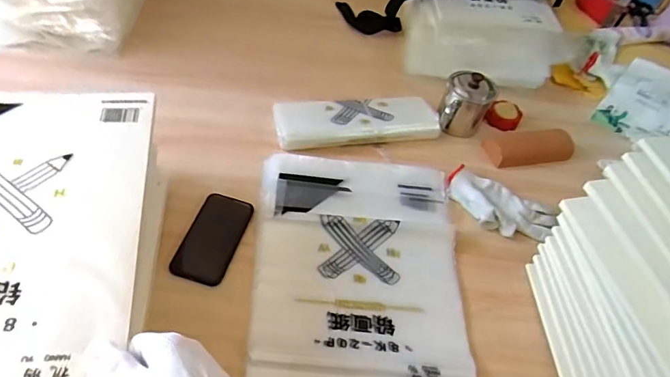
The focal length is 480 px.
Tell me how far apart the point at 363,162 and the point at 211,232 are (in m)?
0.277

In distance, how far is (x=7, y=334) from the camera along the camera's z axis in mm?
386

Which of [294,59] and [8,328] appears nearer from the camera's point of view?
[8,328]

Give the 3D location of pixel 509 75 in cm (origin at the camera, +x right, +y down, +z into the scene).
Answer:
(33.7, -21.9, 95.3)

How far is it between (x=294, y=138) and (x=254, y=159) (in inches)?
3.00

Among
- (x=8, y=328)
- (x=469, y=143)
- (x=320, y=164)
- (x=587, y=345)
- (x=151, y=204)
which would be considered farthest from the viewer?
(x=469, y=143)

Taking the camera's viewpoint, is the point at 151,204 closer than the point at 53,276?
No

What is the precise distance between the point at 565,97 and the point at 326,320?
0.698 meters

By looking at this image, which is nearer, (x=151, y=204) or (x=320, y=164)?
(x=151, y=204)

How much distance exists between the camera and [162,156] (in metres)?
0.724

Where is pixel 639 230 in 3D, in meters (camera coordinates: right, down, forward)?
(0.306, 0.043, 0.503)

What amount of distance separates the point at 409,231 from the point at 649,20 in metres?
0.878

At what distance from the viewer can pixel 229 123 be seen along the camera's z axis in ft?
2.658

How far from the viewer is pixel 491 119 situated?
0.921 metres

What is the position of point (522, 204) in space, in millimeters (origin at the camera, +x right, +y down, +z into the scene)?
(298, 26, 785)

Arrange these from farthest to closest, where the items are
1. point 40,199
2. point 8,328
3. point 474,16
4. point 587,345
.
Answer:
point 474,16, point 587,345, point 40,199, point 8,328

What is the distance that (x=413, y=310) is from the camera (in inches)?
25.76

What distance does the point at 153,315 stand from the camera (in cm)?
58.8

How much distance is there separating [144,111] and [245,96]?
11.91 inches

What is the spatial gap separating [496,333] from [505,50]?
1.876 feet

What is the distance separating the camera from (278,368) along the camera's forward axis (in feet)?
1.875

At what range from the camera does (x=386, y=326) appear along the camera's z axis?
2.089 feet

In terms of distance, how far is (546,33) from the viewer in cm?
97.3
